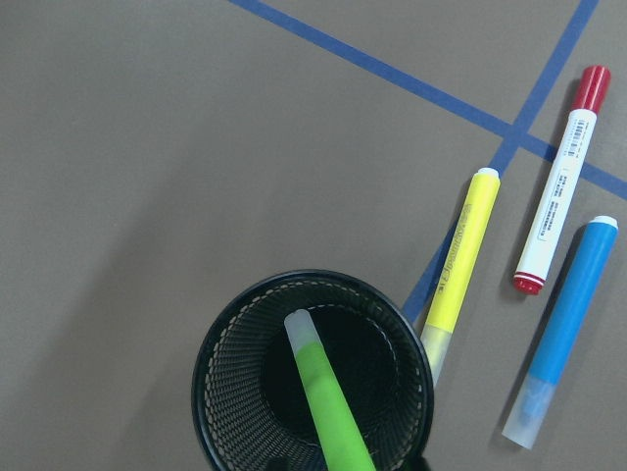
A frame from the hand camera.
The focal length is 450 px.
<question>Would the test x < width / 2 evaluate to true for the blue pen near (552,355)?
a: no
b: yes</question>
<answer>a</answer>
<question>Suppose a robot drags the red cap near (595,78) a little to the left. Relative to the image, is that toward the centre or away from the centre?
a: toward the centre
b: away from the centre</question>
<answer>a</answer>
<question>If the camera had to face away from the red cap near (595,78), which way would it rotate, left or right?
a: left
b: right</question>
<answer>a</answer>
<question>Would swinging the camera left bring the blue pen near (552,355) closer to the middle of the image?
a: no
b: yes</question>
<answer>a</answer>
